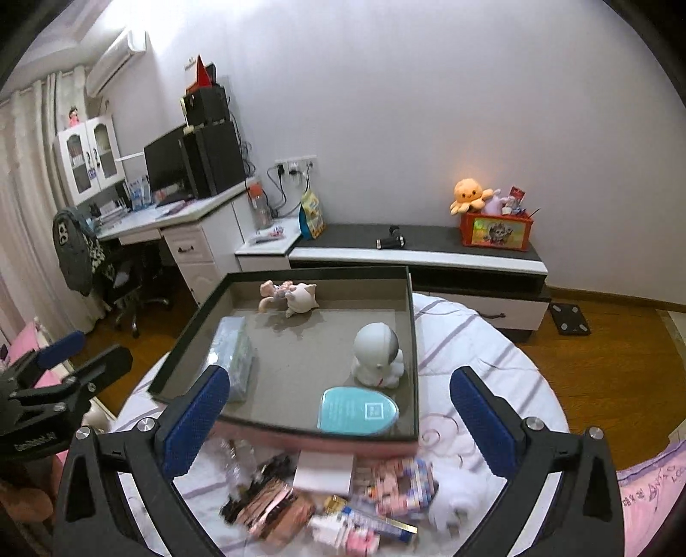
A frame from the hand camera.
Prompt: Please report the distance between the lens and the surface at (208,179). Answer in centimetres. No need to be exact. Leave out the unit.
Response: 110

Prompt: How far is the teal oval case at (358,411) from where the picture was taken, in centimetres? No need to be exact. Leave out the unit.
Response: 21

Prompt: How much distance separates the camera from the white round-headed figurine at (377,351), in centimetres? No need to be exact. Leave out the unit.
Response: 23

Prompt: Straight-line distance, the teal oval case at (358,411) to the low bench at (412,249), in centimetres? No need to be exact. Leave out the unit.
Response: 99

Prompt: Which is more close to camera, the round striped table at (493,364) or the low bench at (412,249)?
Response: round striped table

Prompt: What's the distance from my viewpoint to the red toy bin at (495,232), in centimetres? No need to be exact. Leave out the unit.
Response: 99

